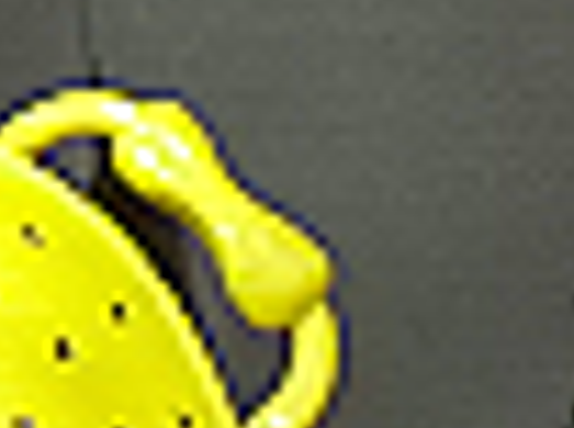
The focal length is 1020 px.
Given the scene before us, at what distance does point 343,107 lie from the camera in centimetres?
44.1

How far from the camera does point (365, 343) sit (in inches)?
16.87

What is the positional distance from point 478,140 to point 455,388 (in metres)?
0.10

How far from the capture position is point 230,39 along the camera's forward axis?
1.489 feet

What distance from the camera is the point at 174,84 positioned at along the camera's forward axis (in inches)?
18.05

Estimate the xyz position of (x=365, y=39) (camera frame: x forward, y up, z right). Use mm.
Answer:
(441, 75, 32)

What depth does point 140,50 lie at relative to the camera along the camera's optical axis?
0.46m

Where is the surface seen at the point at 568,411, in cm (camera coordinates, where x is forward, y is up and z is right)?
(40.7, -7.0, 9.9)

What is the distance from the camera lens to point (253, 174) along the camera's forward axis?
1.466 ft

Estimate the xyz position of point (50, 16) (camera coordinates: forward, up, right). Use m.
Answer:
(0.510, 0.102, -0.121)

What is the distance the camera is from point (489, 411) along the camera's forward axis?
413 mm

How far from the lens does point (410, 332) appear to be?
16.74 inches

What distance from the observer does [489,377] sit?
1.361 feet

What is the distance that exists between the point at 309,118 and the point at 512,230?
0.300 feet
